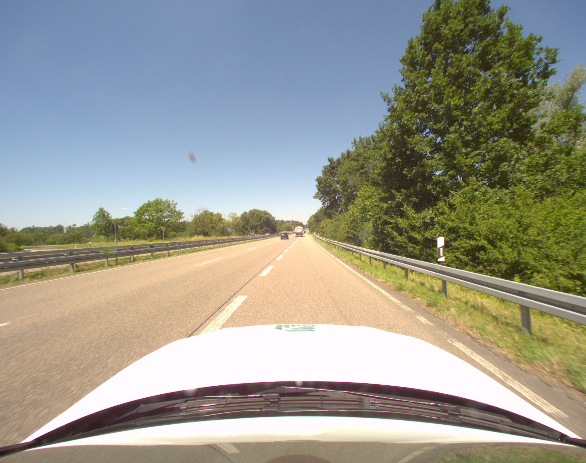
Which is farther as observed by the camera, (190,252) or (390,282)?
(190,252)

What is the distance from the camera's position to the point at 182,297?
6.12 m

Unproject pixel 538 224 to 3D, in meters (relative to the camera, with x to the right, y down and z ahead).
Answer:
(6.63, -0.19, 6.74)

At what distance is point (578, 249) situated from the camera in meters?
5.51

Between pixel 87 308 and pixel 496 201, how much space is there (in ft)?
38.5

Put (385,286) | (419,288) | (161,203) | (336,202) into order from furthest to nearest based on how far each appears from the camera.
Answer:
(161,203) > (336,202) > (385,286) > (419,288)

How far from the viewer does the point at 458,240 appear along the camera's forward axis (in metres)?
7.69

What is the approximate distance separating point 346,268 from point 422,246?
3186mm

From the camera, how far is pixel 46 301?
6012 millimetres

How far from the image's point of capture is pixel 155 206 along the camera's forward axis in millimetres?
49516

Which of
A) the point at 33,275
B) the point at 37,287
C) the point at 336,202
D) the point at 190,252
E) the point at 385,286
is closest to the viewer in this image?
the point at 385,286

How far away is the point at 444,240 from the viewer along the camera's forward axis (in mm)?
8717

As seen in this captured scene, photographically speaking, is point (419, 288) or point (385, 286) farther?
point (385, 286)

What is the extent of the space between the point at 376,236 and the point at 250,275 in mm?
9014

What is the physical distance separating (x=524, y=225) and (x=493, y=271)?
1.45m

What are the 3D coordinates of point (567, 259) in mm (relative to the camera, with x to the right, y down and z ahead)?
(5724, 581, 5201)

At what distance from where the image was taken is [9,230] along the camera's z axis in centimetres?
3913

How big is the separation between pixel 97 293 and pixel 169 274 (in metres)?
3.15

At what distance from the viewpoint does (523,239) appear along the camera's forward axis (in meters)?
6.29

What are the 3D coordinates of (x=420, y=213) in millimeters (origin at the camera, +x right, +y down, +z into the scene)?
(4682, -647, 9145)

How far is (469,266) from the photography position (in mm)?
8504

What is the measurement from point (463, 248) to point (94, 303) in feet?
33.2

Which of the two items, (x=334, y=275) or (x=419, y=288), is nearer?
(x=419, y=288)
